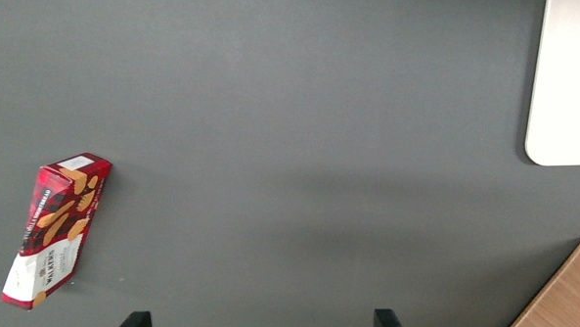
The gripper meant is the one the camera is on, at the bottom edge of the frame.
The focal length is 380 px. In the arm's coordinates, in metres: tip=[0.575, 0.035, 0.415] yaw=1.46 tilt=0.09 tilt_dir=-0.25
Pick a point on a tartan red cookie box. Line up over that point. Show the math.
Tartan red cookie box: pixel (68, 184)
Spot straight below the gripper: (281, 157)
Error right in the image: about -0.264 m
Error up in the image: about -0.015 m
Image right, in the arm's axes = (cos(yaw), sin(yaw)) = (cos(1.46), sin(1.46)) = (0.111, 0.994)
Image up, in the arm's axes = (-sin(yaw), cos(yaw)) = (-0.994, 0.111)
Move = error right * image right + error up * image up = -0.264 * (0.111, 0.994) + (-0.015) * (-0.994, 0.111) = (-0.014, -0.264) m
Target = tip + move = (0.575, 0.035) + (-0.014, -0.264) = (0.561, -0.229) m
Length of the move = sqrt((-0.014)^2 + (-0.264)^2) = 0.264 m
Lined up before the move (within 0.02 m)? 0.264 >= 0.02, so no
